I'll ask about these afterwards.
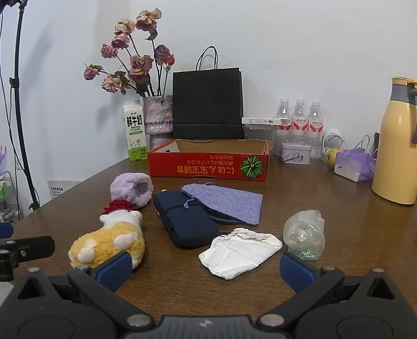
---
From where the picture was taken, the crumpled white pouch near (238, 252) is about 28.2cm away.
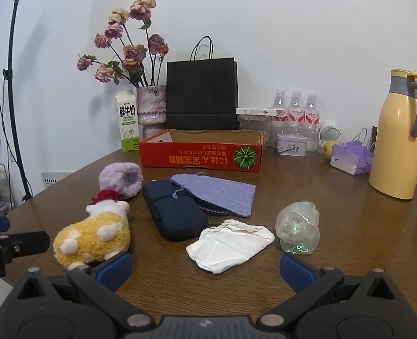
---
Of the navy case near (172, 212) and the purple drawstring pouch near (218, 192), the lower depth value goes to the navy case.
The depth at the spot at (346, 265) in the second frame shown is 23.3cm.
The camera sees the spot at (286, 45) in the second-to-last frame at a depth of 75.5cm.
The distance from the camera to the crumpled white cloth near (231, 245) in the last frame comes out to 27.0cm.
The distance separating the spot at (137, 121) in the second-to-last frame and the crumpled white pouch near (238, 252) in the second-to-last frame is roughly 69.1cm.
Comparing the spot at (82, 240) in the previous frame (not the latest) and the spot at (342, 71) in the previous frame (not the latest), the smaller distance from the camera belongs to the spot at (82, 240) in the previous frame (not the latest).
